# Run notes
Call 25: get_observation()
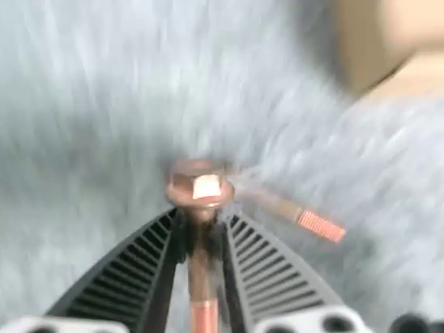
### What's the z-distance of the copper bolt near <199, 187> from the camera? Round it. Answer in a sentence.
In camera coordinates, the copper bolt near <199, 187> has a depth of 11 centimeters.

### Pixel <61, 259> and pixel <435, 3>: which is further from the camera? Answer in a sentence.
Checking pixel <61, 259> against pixel <435, 3>, the farther from the camera turns out to be pixel <435, 3>.

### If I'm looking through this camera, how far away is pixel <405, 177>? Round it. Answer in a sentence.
The camera sees pixel <405, 177> at a depth of 21 centimeters.

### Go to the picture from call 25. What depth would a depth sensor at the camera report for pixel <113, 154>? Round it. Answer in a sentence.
Measured from the camera, pixel <113, 154> is 20 centimeters away.

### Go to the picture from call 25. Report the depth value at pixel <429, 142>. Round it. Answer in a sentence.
Pixel <429, 142> appears at a camera distance of 21 centimeters.

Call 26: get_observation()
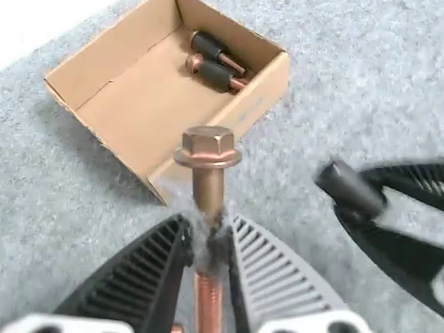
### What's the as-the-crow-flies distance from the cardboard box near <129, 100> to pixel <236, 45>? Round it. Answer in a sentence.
Pixel <236, 45> lies at a distance from the cardboard box near <129, 100> of about 12 centimeters.

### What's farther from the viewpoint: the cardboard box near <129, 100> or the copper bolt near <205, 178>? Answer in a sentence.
Depth comparison of the cardboard box near <129, 100> and the copper bolt near <205, 178>: the farther is the cardboard box.

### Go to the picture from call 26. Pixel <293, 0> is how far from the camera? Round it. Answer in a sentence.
The camera depth at pixel <293, 0> is 39 centimeters.

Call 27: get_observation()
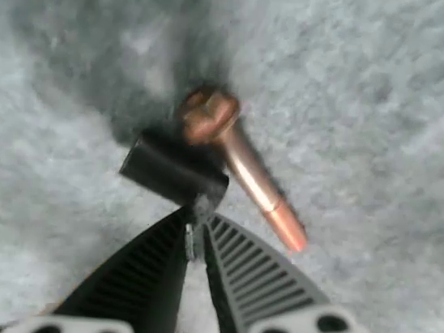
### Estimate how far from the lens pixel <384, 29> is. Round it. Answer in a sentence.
Seen from the camera, pixel <384, 29> lies at a depth of 10 centimeters.

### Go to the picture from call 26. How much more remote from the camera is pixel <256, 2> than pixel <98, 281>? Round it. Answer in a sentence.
Pixel <256, 2> sits deeper in the scene than pixel <98, 281>, by 30 centimeters.

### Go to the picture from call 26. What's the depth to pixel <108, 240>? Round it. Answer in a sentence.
The camera depth at pixel <108, 240> is 30 centimeters.

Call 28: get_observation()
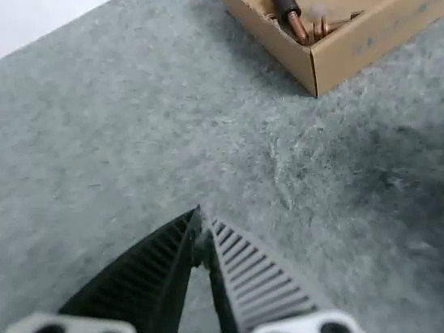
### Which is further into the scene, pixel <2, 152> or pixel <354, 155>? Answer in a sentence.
Of the pair pixel <2, 152> and pixel <354, 155>, the one farther out is pixel <2, 152>.

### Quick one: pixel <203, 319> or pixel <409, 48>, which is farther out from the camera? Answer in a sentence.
Of pixel <409, 48> and pixel <203, 319>, the one with the larger depth is pixel <409, 48>.

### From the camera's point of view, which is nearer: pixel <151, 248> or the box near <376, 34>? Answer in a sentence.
Between pixel <151, 248> and the box near <376, 34>, the lens is nearest to pixel <151, 248>.

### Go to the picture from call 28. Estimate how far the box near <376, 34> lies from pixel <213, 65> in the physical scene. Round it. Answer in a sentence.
The vector from pixel <213, 65> to the box near <376, 34> has a length of 13 centimeters.

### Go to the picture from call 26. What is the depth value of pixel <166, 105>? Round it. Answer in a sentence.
Measured from the camera, pixel <166, 105> is 35 centimeters away.

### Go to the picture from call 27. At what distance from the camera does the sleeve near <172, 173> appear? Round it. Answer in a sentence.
The range from the camera to the sleeve near <172, 173> is 12 centimeters.

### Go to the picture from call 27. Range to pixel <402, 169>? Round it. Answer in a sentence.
Seen from the camera, pixel <402, 169> lies at a depth of 13 centimeters.

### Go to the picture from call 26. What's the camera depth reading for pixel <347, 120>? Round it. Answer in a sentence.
The z-distance from the camera to pixel <347, 120> is 32 centimeters.

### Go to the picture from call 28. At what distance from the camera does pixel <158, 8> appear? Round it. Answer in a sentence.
The depth of pixel <158, 8> is 38 centimeters.

